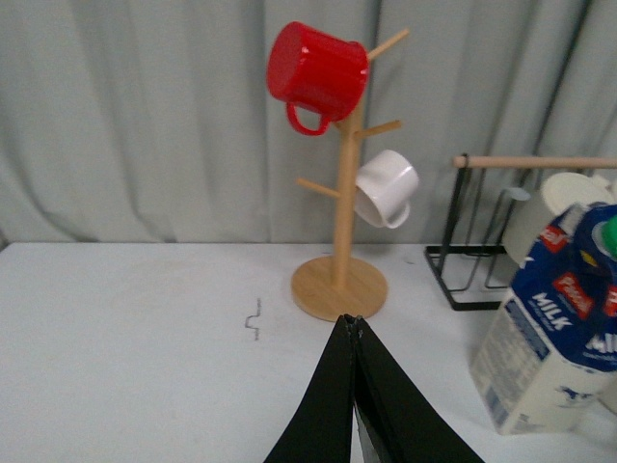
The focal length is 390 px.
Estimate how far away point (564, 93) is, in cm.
44.9
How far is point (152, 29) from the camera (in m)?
0.401
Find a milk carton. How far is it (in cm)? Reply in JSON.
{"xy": [554, 328], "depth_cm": 29.2}
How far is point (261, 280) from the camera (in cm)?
52.7
